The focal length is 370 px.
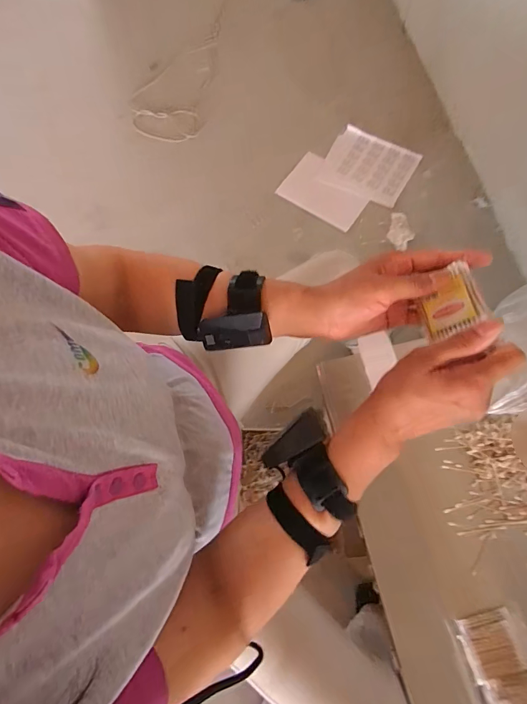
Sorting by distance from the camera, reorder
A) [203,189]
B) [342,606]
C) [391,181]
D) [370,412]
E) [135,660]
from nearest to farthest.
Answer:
1. [135,660]
2. [370,412]
3. [342,606]
4. [391,181]
5. [203,189]

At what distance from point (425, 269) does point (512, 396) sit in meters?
0.336

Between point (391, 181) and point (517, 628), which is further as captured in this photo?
point (391, 181)

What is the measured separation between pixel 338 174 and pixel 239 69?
565mm

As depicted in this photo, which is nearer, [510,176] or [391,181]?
[391,181]

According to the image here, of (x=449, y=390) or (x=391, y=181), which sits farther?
(x=391, y=181)

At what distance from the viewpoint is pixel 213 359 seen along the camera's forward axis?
25.65 inches

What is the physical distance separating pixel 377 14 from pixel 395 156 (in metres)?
0.480

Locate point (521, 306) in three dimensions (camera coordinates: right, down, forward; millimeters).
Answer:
(411, -73, 587)

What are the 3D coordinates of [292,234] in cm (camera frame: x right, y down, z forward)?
(10.3, -42.3, 131.3)

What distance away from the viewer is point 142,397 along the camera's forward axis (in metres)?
0.285

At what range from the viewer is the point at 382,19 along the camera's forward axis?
49.46 inches

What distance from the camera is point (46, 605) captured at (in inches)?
7.29

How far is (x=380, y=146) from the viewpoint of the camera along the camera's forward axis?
4.349 ft

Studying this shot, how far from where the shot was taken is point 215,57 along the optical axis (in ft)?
4.600

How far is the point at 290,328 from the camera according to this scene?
0.388m

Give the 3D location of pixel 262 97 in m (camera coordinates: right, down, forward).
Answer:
(-0.005, -0.956, 1.361)

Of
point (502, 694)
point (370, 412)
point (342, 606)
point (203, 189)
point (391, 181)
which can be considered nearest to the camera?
point (370, 412)

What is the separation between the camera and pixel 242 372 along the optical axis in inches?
25.63

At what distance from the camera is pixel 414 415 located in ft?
1.061

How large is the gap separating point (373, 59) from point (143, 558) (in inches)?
64.29

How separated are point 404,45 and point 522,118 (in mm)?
630

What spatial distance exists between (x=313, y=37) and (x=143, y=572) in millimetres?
1712
